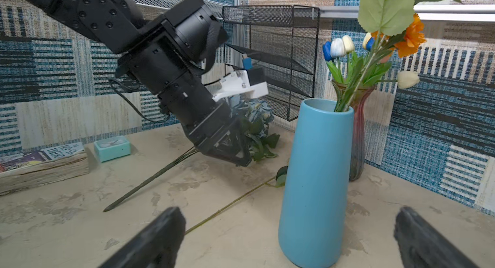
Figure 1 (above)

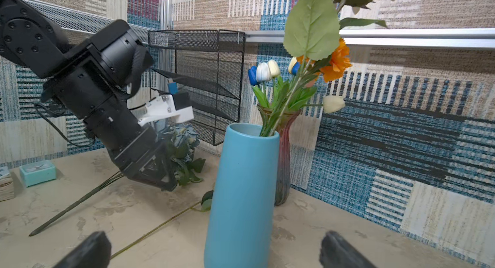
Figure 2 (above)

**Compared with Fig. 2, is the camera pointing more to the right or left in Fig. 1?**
left

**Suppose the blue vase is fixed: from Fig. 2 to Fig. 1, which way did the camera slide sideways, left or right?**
left

